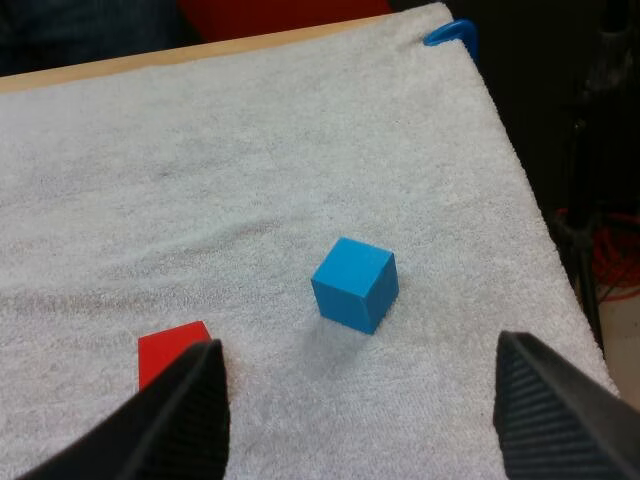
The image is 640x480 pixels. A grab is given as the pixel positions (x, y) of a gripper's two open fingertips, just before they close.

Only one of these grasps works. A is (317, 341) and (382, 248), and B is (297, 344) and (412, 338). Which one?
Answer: A

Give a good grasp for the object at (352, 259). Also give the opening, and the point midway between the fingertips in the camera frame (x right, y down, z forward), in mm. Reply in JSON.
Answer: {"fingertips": [[303, 294], [411, 288]], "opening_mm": 71, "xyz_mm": [20, 28, 402]}

